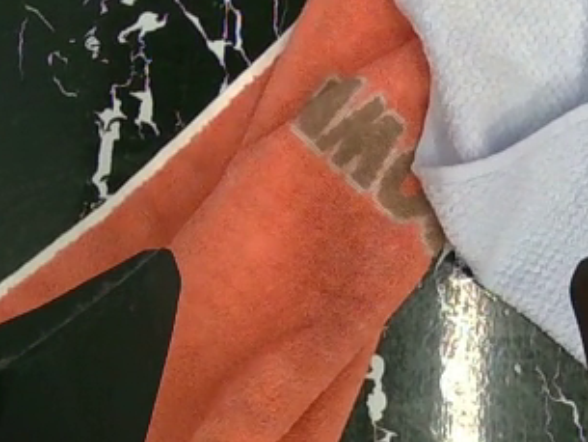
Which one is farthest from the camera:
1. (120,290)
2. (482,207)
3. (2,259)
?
(2,259)

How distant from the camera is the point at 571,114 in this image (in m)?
0.310

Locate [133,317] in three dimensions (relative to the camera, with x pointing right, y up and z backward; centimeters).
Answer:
(-2.6, -1.6, -12.8)

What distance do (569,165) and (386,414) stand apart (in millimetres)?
135

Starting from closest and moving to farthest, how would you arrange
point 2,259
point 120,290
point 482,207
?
1. point 120,290
2. point 482,207
3. point 2,259

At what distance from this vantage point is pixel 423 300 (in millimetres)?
336

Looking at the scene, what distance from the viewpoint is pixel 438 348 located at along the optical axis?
33.4 centimetres

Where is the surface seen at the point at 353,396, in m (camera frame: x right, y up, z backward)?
(0.026, -0.073, -0.317)

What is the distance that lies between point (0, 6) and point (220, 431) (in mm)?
212

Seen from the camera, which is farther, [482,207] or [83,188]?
[83,188]

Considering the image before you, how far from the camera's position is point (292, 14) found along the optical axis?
1.139 feet

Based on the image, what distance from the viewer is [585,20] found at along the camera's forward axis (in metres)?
0.317

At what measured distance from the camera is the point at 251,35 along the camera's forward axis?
34.7cm

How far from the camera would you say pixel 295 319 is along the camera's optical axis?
0.318 metres

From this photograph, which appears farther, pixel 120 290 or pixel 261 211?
pixel 261 211

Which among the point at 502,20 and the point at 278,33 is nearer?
the point at 502,20

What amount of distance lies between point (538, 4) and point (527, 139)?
64 mm

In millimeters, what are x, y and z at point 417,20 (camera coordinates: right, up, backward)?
(51, 83, -305)

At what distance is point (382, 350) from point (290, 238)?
6.6 centimetres

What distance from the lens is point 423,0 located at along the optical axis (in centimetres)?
30.3

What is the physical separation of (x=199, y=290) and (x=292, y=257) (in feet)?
0.132

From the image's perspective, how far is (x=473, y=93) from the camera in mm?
307

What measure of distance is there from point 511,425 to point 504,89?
0.487 feet
